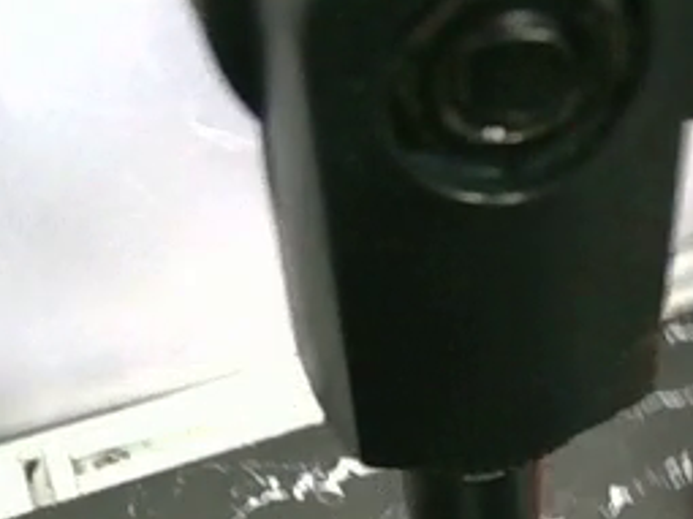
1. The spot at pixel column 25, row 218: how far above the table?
10.0cm
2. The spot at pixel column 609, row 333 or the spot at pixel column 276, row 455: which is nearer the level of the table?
The spot at pixel column 276, row 455
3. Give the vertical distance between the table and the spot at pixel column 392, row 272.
35.4cm
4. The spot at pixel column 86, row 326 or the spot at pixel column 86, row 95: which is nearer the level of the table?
The spot at pixel column 86, row 326
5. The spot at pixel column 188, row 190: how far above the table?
9.4cm
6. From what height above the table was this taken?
40.7cm
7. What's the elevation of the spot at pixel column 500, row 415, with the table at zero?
34.2cm
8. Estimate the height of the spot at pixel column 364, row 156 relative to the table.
36.1cm
